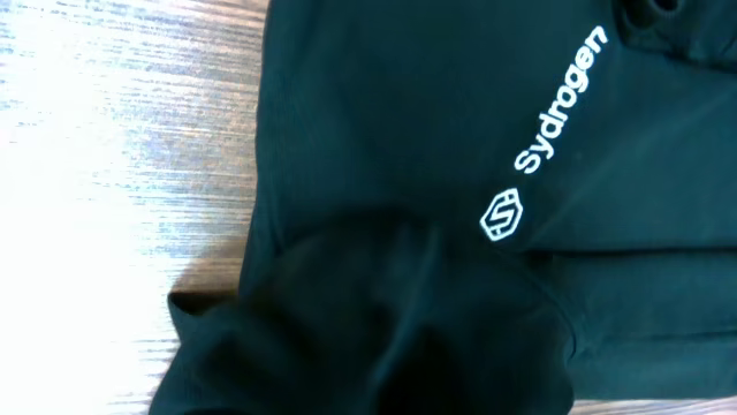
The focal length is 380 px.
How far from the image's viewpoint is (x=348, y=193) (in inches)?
5.64

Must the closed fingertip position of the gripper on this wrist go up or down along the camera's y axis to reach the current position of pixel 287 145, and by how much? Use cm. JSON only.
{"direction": "up", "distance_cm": 5.6}

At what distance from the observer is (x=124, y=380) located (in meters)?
0.15

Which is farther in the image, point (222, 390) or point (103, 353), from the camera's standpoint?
point (103, 353)

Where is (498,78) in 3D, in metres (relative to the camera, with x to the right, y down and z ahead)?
(0.050, -0.050, 0.143)

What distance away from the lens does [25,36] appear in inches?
4.12

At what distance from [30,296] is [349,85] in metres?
0.14

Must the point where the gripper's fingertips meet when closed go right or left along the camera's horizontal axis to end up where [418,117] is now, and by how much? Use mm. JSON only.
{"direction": "right", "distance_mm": 20}

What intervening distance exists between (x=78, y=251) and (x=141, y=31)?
0.08m

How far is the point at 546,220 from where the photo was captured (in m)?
0.17

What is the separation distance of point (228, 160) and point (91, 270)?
0.06 meters

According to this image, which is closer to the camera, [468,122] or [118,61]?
[118,61]

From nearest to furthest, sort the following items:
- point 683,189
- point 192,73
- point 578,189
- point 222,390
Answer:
point 222,390
point 192,73
point 578,189
point 683,189

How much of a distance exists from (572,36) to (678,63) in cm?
6.3

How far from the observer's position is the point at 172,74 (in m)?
0.12

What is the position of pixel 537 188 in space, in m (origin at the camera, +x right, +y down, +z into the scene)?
(0.075, -0.009, 0.167)

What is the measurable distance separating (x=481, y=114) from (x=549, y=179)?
48 millimetres

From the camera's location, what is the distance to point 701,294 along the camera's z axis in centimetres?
21.9

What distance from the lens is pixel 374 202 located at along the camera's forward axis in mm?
148

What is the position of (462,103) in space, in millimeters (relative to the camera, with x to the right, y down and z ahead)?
(36, -40, 143)

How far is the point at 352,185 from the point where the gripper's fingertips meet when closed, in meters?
0.06

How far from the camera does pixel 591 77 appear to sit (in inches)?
6.08

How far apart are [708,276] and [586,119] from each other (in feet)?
0.47

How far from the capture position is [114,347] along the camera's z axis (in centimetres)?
14.7

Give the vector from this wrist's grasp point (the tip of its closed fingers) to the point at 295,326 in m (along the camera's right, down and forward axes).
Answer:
(-0.020, 0.000, 0.012)

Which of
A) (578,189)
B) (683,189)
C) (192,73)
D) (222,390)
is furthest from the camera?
(683,189)

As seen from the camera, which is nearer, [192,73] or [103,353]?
[192,73]
